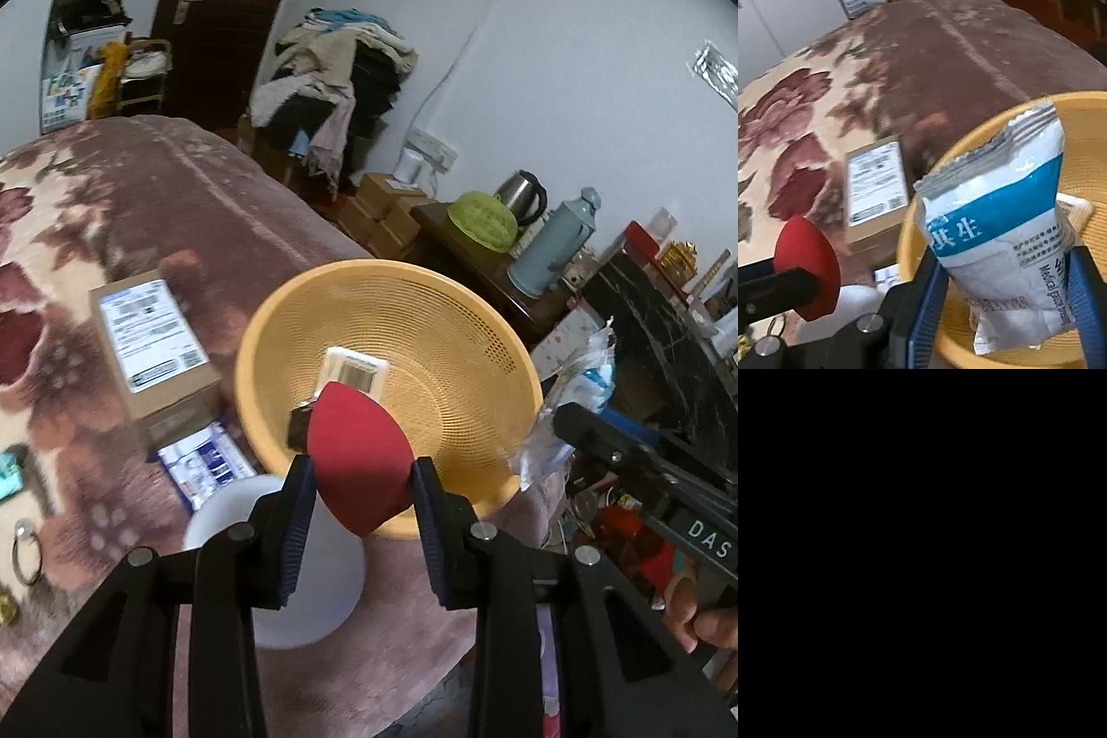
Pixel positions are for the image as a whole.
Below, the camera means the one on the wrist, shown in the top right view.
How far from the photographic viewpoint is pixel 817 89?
0.888 meters

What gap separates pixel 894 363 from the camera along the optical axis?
73 millimetres

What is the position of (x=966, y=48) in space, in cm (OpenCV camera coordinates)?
(8.3, -28.0, 68.7)

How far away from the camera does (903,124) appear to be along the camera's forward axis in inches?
24.00

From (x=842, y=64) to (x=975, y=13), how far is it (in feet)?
1.278

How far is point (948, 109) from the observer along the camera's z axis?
57.8 centimetres

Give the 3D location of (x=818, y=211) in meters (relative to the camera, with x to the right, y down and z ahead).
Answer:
(-0.173, 0.045, 0.564)

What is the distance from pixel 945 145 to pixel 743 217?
45.1 cm

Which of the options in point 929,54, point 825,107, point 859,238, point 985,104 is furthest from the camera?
point 825,107

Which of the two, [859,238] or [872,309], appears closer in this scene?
[872,309]

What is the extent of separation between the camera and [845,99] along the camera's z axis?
2.456 ft

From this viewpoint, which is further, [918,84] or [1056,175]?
[918,84]

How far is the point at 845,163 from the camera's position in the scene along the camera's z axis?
501 millimetres

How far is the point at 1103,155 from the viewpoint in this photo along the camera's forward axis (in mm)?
329

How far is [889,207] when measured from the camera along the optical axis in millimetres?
404

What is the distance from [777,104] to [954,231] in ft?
3.341

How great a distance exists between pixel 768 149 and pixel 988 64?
1.836 ft

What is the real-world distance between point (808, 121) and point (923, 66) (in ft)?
0.987

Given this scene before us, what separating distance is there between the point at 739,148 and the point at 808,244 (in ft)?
2.931

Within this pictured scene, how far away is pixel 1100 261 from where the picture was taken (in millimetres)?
307

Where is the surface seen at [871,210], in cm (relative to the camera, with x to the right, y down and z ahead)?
(-6.1, 3.1, 41.3)

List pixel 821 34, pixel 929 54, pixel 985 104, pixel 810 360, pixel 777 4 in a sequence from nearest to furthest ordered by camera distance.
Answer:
1. pixel 810 360
2. pixel 985 104
3. pixel 929 54
4. pixel 777 4
5. pixel 821 34

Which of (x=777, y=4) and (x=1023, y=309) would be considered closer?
(x=1023, y=309)
